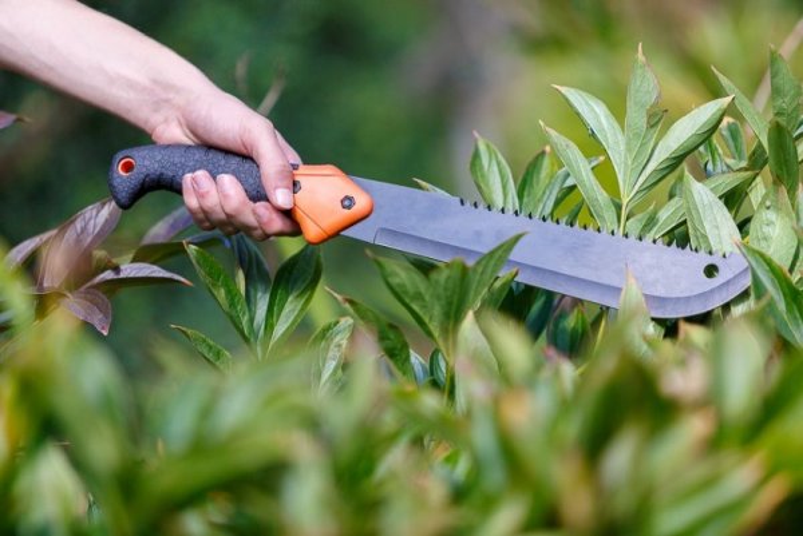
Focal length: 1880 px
Q: In this picture, how far from the camera is the machete at (457, 231)? [feet] A rough figure will do. Answer in a sentence.
A: It's roughly 4 feet from the lens.
Q: the black rubber handle at (173, 169) broader than 0.3 feet
Yes or no?
A: No
